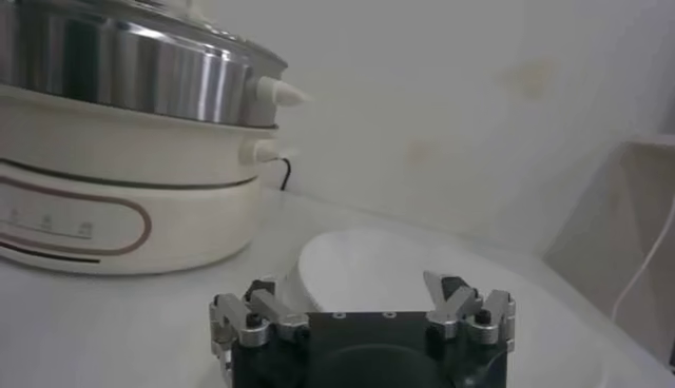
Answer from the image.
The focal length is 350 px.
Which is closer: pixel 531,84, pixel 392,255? pixel 392,255
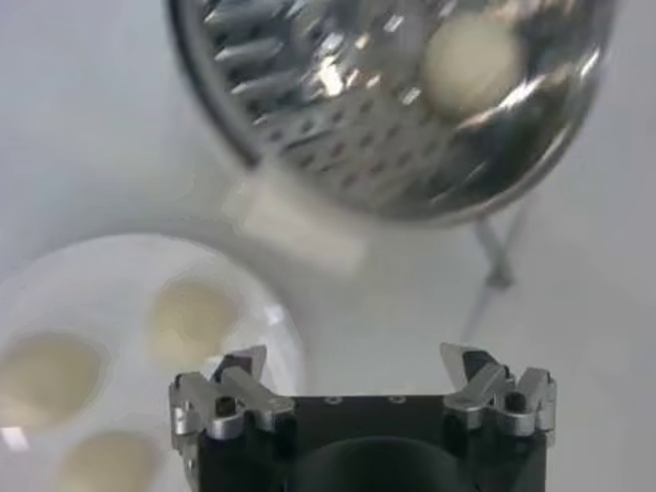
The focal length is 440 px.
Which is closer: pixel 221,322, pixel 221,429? pixel 221,429
